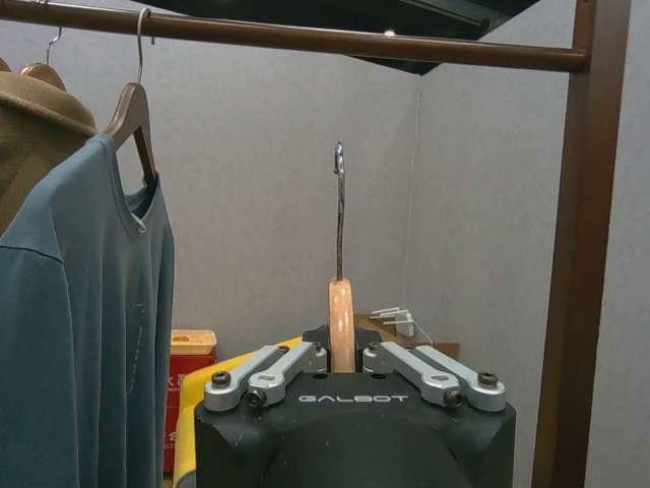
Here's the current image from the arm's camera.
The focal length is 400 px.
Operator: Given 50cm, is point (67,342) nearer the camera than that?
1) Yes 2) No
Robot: 1
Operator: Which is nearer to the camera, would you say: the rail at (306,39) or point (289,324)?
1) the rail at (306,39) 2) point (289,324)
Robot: 1
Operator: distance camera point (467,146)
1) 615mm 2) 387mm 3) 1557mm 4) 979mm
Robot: 3
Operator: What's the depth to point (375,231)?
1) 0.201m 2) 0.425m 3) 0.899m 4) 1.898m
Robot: 4
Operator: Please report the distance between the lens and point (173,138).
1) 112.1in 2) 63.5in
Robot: 2
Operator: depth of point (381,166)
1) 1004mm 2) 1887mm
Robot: 2
